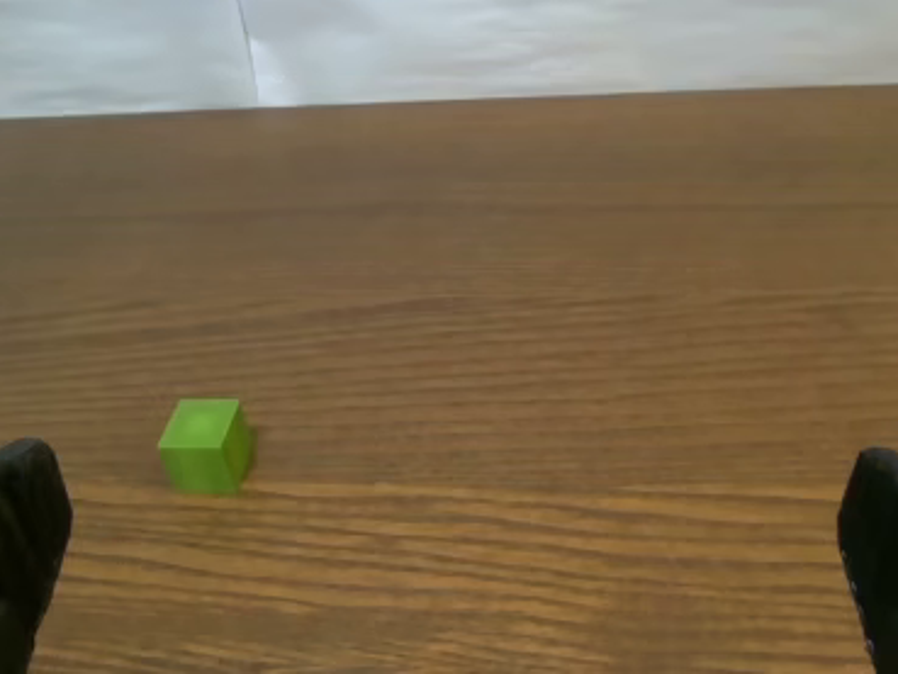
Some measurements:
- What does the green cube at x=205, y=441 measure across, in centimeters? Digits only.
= 3.6
